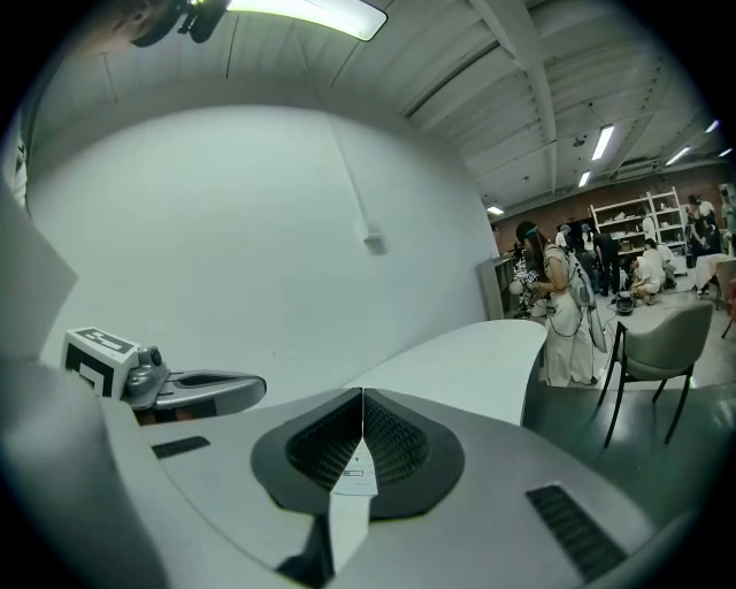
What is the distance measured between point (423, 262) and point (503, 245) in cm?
561.7

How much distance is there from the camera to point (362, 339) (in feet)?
2.284

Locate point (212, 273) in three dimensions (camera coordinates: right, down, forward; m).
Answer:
(-0.475, -0.091, 0.434)

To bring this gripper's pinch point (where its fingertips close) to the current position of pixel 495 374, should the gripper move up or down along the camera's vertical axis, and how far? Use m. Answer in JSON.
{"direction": "down", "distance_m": 0.157}

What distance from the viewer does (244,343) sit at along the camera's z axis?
0.473m

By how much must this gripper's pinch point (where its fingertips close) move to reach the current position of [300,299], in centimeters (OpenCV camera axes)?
(-21.7, -6.2, 47.6)

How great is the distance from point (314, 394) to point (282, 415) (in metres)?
0.586

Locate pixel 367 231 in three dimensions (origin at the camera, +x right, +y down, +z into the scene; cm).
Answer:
(1.0, -30.0, 70.7)

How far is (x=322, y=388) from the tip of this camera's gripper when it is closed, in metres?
0.567

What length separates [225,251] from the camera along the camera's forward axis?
1.508 feet

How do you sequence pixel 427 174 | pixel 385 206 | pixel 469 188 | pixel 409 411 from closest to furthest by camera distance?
pixel 409 411 → pixel 385 206 → pixel 427 174 → pixel 469 188

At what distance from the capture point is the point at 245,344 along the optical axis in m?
0.474

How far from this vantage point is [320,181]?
0.653 m

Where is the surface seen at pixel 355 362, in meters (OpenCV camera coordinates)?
(-0.037, 0.242, 0.671)

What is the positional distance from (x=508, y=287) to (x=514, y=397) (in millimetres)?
1569

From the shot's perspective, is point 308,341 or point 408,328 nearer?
point 308,341

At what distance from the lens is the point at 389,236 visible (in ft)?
2.718

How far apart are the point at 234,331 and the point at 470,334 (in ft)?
3.111

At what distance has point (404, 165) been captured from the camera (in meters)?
0.979

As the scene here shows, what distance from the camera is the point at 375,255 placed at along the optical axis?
77.1 cm

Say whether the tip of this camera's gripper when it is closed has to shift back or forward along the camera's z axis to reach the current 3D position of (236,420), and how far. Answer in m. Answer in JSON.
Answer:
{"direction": "back", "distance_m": 0.049}

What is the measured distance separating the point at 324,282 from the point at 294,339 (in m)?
0.232

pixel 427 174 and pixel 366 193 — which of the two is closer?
pixel 366 193

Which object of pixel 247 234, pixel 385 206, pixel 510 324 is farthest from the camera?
pixel 385 206

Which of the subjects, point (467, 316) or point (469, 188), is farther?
point (469, 188)

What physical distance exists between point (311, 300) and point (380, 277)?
1.074 ft

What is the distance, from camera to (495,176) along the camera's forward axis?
95.39 inches
